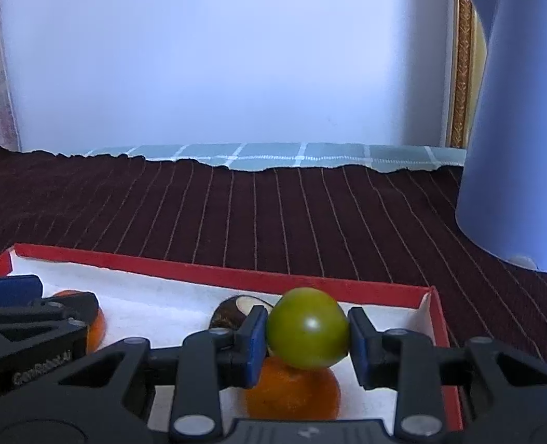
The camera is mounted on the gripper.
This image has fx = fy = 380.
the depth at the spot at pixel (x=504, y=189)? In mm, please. Roughly 263 mm from the viewpoint.
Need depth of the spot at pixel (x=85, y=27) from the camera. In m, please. 0.787 m, roughly.
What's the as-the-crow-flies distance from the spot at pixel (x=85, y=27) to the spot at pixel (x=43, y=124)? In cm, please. Close to 33.1 cm.
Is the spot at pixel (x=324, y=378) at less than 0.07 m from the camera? No
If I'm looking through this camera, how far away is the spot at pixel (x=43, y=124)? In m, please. Depth: 0.962 m.
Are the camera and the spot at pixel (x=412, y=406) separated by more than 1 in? Yes
